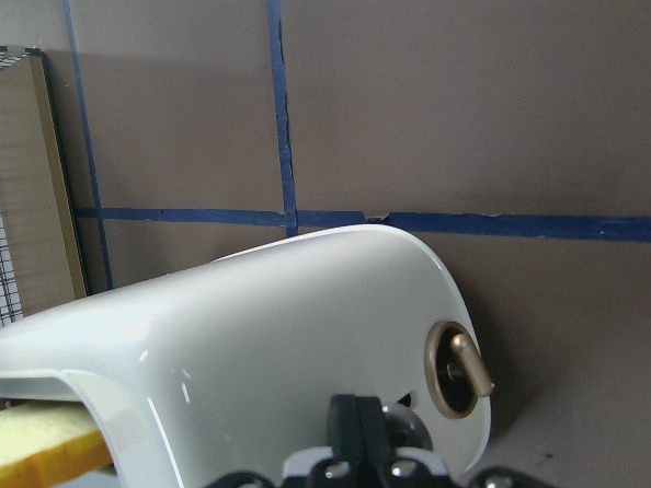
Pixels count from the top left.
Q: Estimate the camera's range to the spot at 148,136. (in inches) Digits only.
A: 15.4
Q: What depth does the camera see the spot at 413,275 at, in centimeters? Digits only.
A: 22.1
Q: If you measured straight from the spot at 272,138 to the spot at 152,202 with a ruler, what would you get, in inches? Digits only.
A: 5.8
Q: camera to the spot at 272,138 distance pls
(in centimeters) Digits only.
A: 31.1
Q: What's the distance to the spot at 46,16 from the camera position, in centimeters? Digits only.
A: 45.7
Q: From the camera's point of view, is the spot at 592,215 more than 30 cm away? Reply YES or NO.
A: NO
